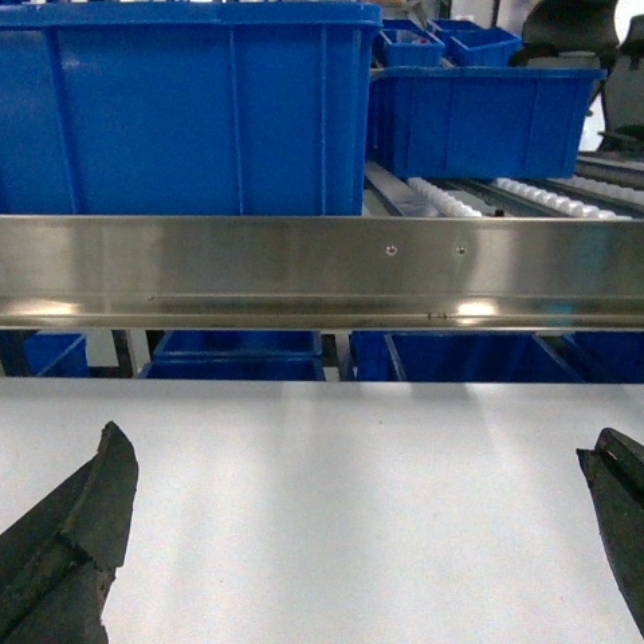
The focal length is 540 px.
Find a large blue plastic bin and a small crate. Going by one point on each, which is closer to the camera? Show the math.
Large blue plastic bin: at (103, 108), depth ≈ 41.3 cm
Small crate: at (226, 368), depth ≈ 106.9 cm
Compare the depths: 41.3 < 106.9
Answer: large blue plastic bin
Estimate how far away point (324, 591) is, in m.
0.353
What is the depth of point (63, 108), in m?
0.411
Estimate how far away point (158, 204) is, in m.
0.444
